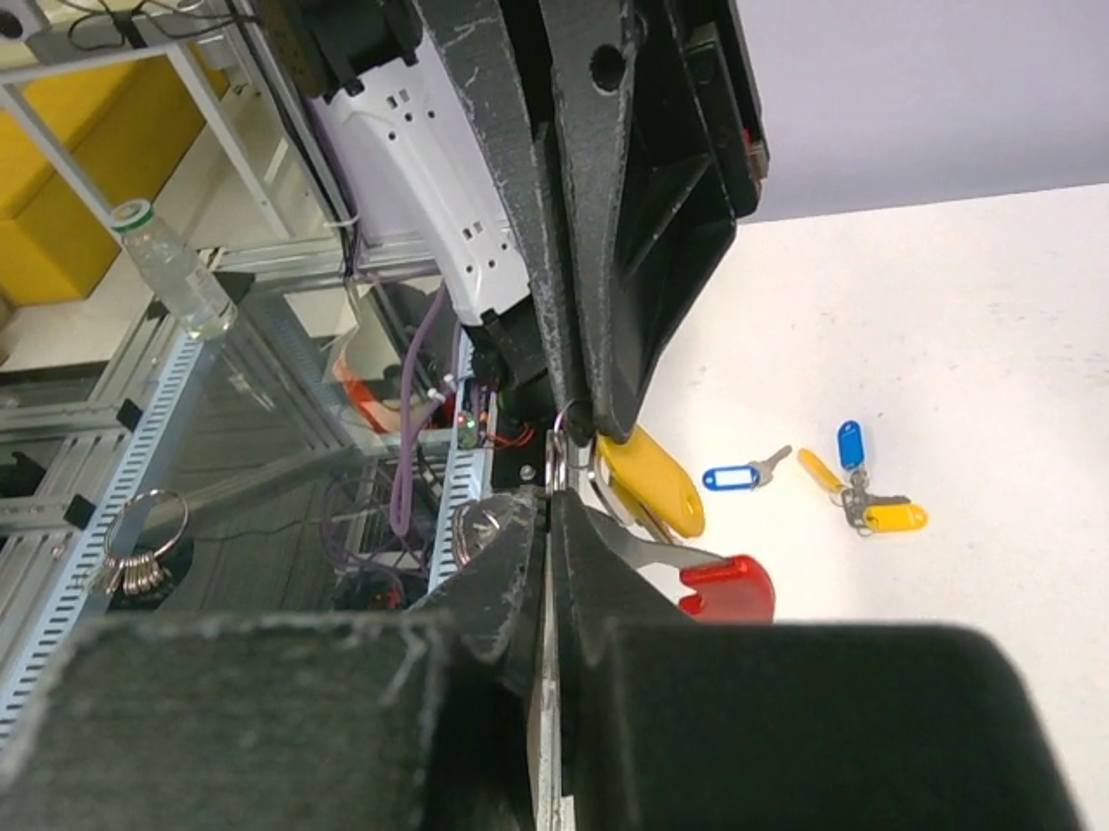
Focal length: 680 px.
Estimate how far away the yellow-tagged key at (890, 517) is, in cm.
52.6
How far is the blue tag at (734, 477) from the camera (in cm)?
58.1
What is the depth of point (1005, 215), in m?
0.724
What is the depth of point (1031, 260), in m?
0.679
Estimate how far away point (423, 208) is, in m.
0.499
